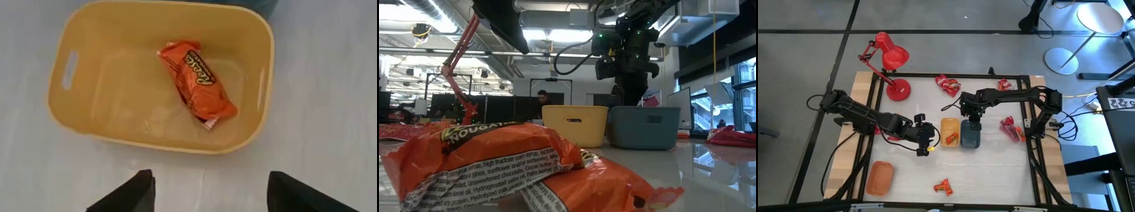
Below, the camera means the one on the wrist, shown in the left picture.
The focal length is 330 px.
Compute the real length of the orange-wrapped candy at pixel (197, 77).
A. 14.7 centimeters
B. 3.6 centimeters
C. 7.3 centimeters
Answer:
C.
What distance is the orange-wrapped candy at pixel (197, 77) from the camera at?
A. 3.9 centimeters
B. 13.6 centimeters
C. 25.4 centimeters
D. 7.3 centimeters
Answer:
C.
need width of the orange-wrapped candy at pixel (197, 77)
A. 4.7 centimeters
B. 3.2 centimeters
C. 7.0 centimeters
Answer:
B.
